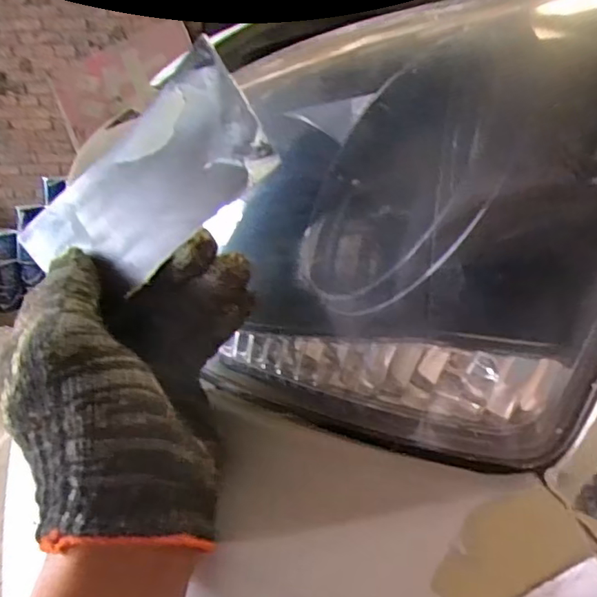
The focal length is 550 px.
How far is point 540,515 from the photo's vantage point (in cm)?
19.8

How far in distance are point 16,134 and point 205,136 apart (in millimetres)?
1917

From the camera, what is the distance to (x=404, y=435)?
221 millimetres

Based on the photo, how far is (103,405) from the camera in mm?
184

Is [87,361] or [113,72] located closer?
[87,361]

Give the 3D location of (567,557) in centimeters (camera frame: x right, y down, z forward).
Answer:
(9.6, 9.2, 19.5)

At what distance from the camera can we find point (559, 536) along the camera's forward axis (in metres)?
0.20

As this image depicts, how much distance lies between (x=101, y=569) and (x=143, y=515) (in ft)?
0.07

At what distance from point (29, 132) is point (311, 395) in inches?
76.88

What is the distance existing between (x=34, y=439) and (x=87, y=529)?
36mm

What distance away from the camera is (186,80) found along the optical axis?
22.4 centimetres

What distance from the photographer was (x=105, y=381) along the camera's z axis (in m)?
0.19

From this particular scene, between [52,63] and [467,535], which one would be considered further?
[52,63]

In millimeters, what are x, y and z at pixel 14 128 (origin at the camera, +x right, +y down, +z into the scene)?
(-946, -567, 1833)

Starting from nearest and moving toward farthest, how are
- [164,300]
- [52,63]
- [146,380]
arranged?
[146,380] → [164,300] → [52,63]

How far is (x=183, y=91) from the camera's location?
0.22 m

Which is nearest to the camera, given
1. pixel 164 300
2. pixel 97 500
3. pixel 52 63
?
pixel 97 500

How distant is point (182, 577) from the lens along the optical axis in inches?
8.25

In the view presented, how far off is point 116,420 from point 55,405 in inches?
0.81

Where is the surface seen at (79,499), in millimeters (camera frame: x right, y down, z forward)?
(-72, 66, 181)

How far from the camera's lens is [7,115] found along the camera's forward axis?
5.953ft

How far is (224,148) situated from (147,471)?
12.3cm
